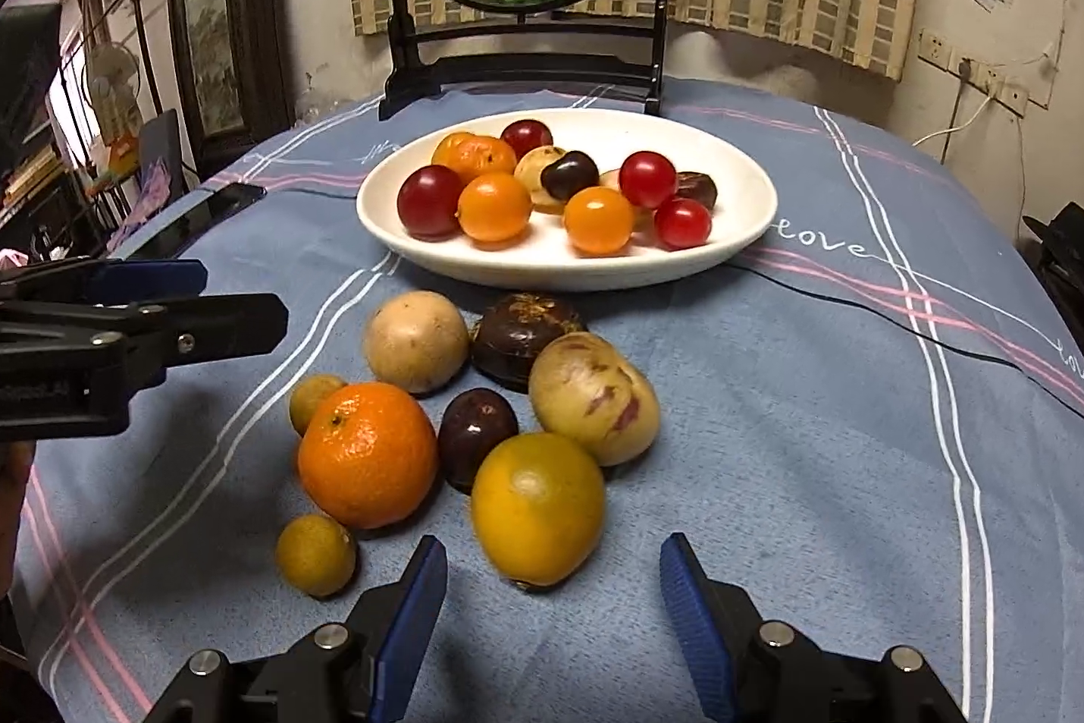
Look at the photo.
Suppose you list the objects from nearest to farthest relative to the camera. Is the speckled yellow fruit located at (539, 491) listed earlier than the dark brown fruit located at (518, 326)?
Options: yes | no
Answer: yes
Is it correct to say that the speckled yellow fruit located at (539, 491) sits nearer to the camera than the dark brown fruit located at (518, 326)?
Options: no | yes
Answer: yes
Rotating the image by a full turn, which half holds the white plate located at (724, 165), left or right?
Options: left | right
Answer: right
